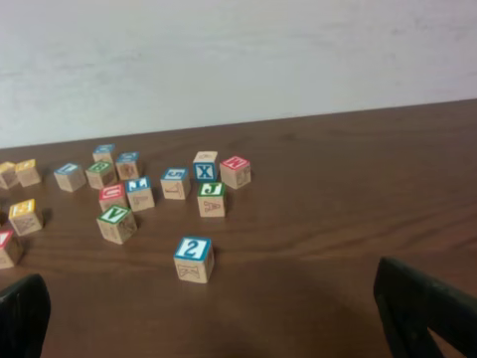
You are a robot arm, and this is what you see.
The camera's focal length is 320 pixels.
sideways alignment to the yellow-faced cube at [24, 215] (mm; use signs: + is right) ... -219
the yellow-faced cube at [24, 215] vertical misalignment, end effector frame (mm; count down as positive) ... 134
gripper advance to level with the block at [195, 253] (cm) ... 17
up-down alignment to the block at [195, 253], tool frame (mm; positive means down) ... 116
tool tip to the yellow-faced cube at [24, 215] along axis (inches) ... 10
